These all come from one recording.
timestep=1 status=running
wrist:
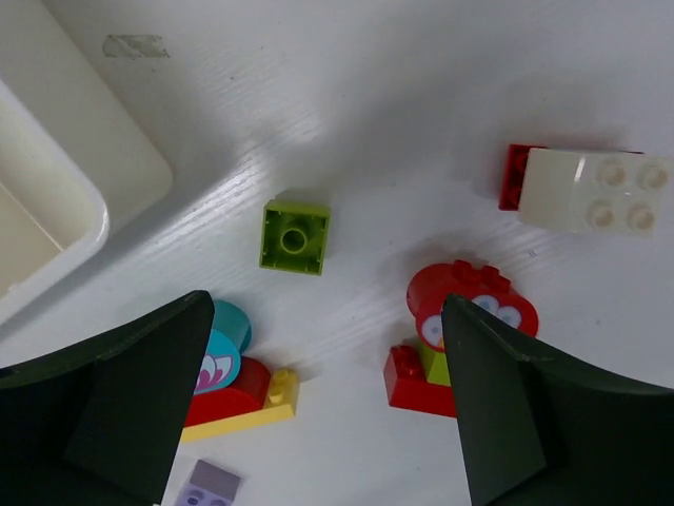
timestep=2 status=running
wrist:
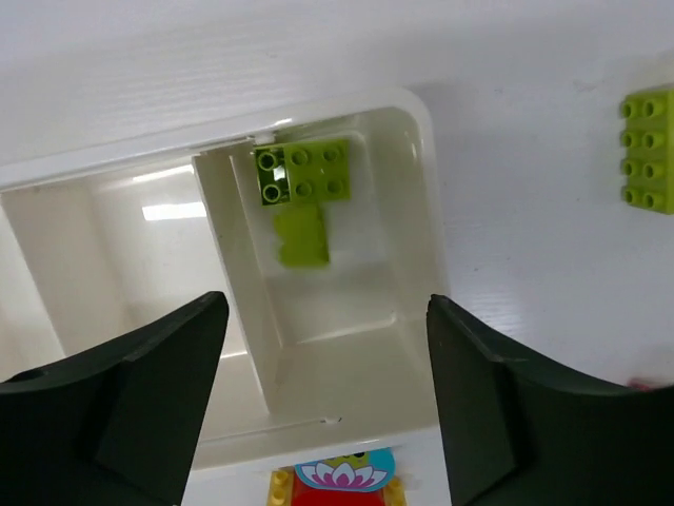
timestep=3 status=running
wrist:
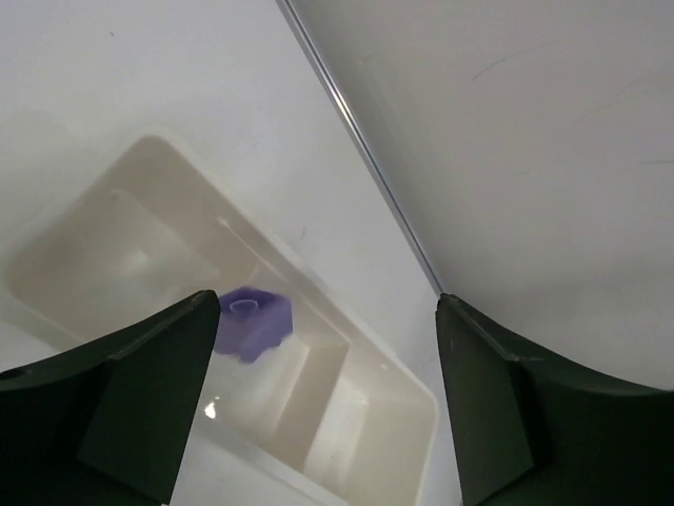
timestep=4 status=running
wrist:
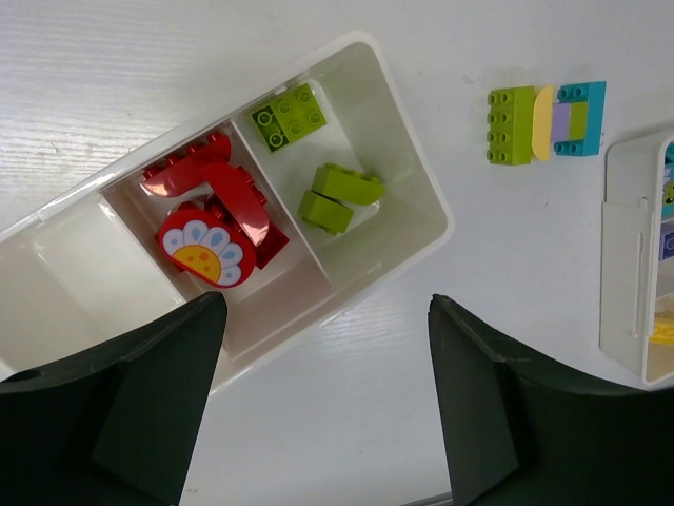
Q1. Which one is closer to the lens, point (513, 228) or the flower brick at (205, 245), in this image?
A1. the flower brick at (205, 245)

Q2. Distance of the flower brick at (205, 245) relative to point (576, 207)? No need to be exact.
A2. about 15 inches

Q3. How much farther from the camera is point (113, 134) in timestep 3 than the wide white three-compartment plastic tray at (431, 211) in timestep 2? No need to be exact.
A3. 3 inches

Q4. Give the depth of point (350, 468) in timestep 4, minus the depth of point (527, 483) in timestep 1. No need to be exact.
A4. 14 inches

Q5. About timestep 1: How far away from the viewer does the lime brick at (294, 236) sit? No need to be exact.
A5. about 8 inches

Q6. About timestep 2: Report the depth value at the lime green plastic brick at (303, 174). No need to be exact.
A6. about 8 inches

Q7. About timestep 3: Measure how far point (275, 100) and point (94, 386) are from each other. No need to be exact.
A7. about 11 inches

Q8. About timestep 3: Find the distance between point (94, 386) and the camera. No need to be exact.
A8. about 3 inches

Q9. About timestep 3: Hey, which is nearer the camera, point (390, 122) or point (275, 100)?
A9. point (275, 100)

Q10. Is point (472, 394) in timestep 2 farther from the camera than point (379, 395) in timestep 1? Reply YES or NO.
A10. NO

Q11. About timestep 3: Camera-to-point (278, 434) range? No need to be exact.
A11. about 10 inches

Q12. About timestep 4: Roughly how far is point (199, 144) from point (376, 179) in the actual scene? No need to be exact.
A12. about 5 inches

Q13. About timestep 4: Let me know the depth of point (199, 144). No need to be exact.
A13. about 11 inches

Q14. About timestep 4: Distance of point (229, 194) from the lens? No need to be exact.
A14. about 10 inches

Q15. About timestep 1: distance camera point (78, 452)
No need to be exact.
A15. about 3 inches

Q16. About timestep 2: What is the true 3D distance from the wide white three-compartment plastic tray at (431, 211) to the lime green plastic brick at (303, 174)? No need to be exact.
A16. about 3 inches

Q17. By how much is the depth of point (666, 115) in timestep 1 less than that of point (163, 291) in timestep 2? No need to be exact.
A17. 2 inches

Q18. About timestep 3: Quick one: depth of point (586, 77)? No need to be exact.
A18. about 13 inches

